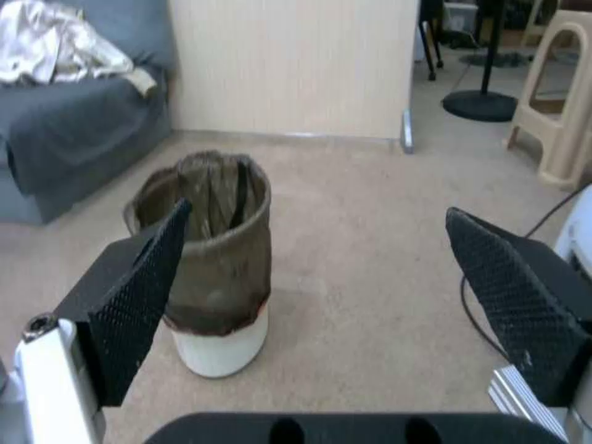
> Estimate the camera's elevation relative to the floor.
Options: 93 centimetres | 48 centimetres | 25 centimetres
48 centimetres
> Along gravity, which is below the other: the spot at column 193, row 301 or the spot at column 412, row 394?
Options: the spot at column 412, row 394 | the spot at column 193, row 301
the spot at column 412, row 394
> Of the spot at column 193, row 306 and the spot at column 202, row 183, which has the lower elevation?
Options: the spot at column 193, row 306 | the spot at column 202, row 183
the spot at column 193, row 306
